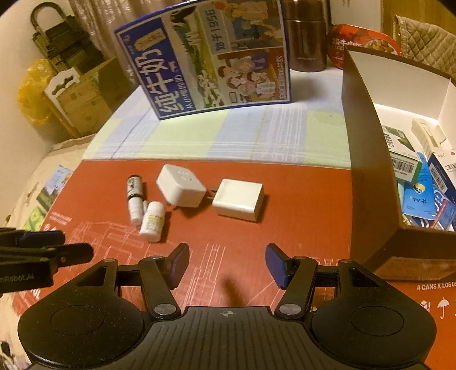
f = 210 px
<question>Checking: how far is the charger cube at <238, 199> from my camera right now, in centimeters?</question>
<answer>about 24.0 cm</answer>
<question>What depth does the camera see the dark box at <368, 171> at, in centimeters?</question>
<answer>about 17.0 cm</answer>
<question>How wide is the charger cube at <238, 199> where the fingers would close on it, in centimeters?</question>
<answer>about 5.5 cm</answer>
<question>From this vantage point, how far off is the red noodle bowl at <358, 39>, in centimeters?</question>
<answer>about 33.0 cm</answer>
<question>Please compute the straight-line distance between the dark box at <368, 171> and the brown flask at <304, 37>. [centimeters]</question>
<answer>about 39.5 cm</answer>
